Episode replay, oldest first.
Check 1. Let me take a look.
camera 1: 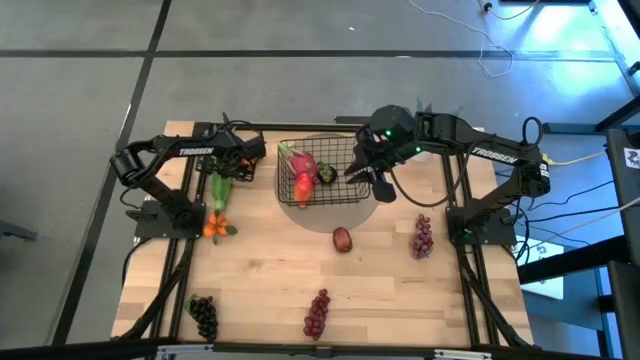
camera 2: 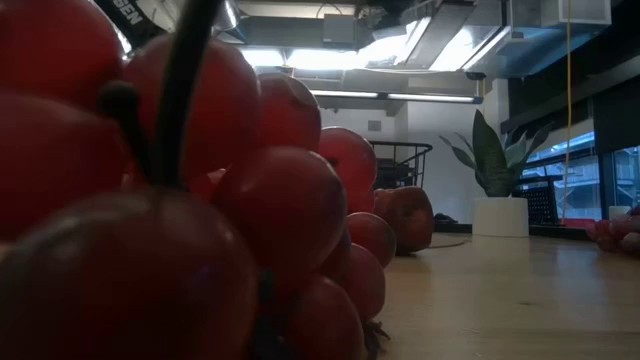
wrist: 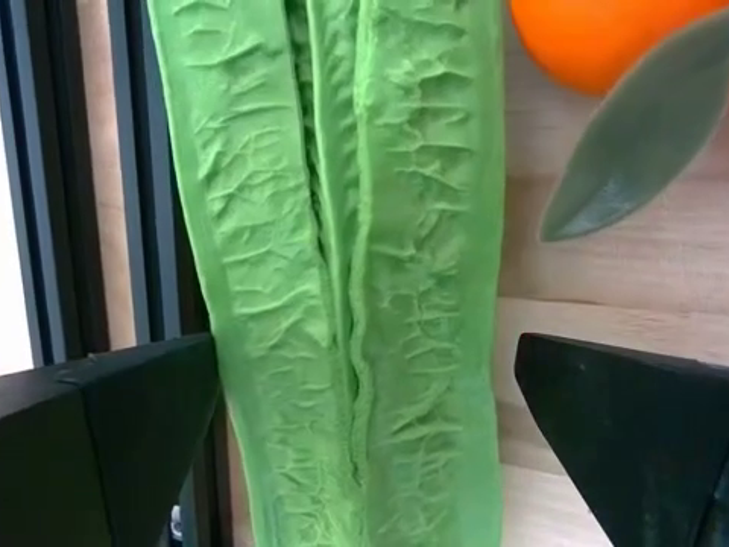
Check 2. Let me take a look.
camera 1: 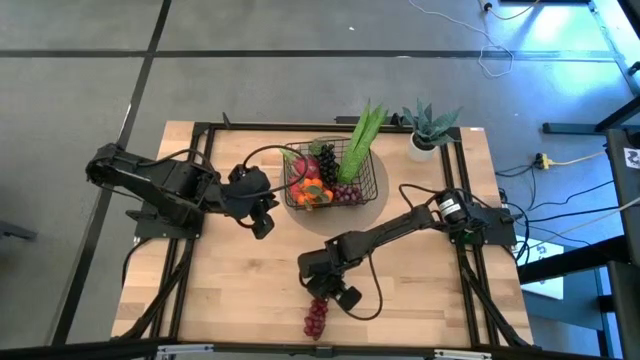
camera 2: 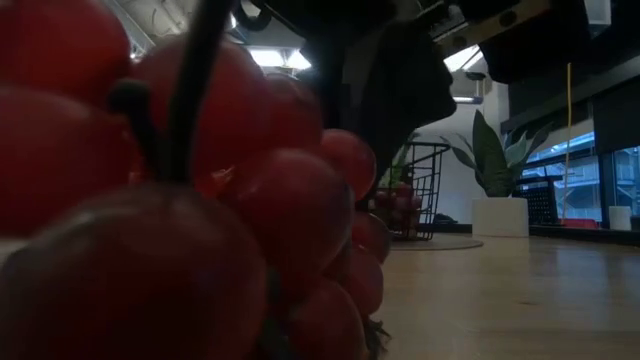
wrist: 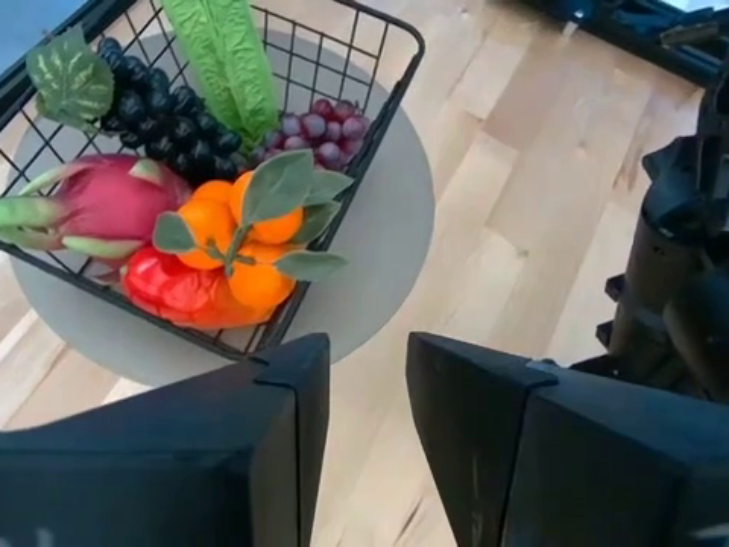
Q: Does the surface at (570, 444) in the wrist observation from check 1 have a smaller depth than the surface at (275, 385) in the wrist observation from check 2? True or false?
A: false
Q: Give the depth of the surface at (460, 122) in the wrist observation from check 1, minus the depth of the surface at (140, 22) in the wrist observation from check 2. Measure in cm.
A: -40.8 cm
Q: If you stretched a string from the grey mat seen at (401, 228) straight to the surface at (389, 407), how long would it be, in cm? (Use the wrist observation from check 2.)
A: 15.9 cm
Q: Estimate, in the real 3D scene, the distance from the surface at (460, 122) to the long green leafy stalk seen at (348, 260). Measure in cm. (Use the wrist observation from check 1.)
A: 3.3 cm
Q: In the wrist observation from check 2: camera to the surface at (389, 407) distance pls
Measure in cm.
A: 37.8 cm
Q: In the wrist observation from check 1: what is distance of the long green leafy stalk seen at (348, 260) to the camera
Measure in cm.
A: 9.5 cm
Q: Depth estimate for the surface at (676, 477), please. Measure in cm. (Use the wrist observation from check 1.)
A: 7.3 cm
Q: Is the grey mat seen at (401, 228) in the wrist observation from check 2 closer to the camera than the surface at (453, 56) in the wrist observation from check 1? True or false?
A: false
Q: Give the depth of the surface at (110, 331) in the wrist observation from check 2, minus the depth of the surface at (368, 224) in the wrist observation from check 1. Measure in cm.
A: 26.9 cm
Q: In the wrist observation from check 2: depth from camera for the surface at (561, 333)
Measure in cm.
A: 43.3 cm
